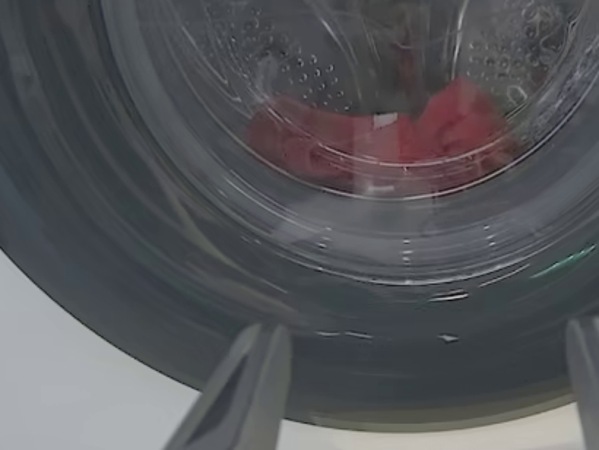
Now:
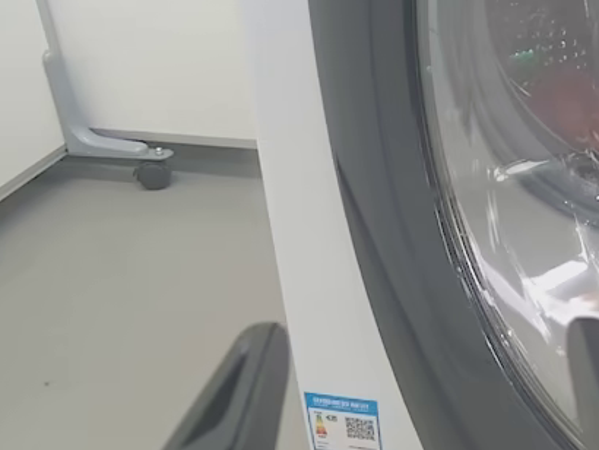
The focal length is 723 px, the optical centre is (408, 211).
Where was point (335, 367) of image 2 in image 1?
out of view
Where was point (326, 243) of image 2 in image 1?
[8, 329]
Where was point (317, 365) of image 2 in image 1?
out of view
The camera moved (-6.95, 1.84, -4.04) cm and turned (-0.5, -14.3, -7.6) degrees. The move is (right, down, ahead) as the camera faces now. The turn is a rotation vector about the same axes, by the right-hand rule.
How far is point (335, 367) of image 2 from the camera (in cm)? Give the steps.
Match in image 1: out of view, so can't triangulate
Depth by eye: about 55.0 cm
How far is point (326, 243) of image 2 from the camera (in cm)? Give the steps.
Match in image 1: (8, 329)
Lens distortion: small
With the camera's turn undone = (8, 329) rotated by (0.5, 14.3, 7.6) degrees = (209, 274)
Disparity in x = 209 - 326 = -117 px
Pixels from centre = 209 - 408 = -199 px
Depth = (focal length * move right - pixels from centre * move ahead) / disparity = (723 * (-6.95) - (-199) * (-4.04)) / (-117) = (-5024.85 - 803.96) / (-117) = -5828.81 / (-117) = 49.8 cm
